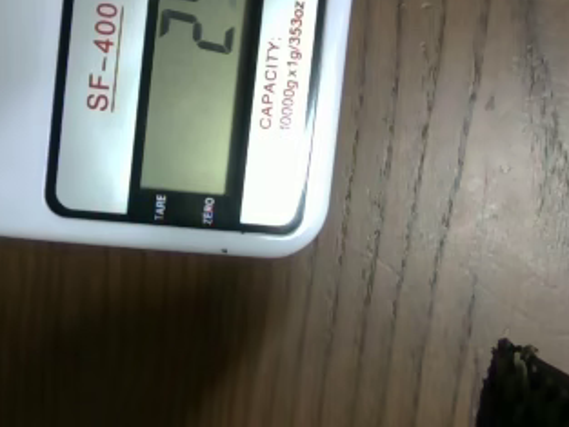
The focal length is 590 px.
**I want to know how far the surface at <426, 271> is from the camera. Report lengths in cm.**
15.9

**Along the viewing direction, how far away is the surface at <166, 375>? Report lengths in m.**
0.149

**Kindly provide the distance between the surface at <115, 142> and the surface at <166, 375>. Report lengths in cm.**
6.3

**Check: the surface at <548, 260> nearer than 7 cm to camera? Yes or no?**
no

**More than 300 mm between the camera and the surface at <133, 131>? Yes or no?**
no

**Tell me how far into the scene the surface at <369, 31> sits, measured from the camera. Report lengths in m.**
0.150

